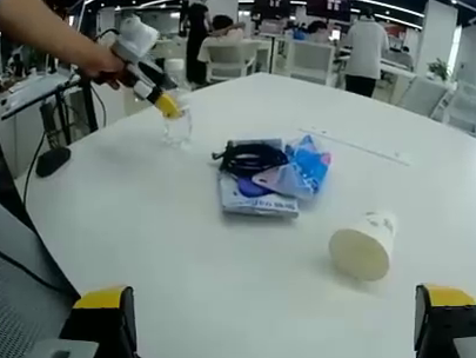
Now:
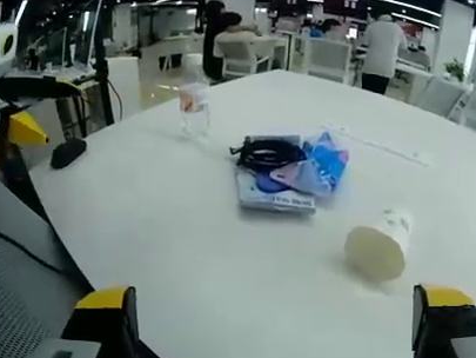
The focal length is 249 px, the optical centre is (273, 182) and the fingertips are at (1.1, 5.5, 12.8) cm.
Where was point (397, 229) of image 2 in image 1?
[380, 230]
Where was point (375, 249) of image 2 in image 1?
[359, 250]
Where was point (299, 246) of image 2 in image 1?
[282, 250]
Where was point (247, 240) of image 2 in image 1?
[231, 245]
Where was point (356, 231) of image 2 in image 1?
[339, 233]
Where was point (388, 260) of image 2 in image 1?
[372, 262]
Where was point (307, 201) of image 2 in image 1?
[290, 205]
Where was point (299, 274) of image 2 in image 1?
[283, 278]
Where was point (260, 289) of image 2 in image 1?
[245, 293]
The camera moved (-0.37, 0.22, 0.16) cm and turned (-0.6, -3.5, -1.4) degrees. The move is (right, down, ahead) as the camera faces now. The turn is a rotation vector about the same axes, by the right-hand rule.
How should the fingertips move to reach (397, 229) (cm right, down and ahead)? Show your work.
Same point in image 1: (380, 230)
Lens distortion: too large to triangulate
Depth by eye ~ 24.7 cm
Right of the camera ~ 13.7 cm
Down from the camera ~ 5.1 cm
Offset = (right, down, depth) - fingertips = (13.7, 5.1, 24.7) - (1.1, 5.5, 12.8) = (12.6, -0.4, 11.9) cm
Would the fingertips close on that exact spot? no
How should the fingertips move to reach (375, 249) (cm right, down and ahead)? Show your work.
Same point in image 1: (359, 250)
Lens distortion: too large to triangulate
Depth by eye ~ 25.0 cm
Right of the camera ~ 11.2 cm
Down from the camera ~ 7.3 cm
Offset = (right, down, depth) - fingertips = (11.2, 7.3, 25.0) - (1.1, 5.5, 12.8) = (10.1, 1.8, 12.2) cm
Would the fingertips close on that exact spot? no
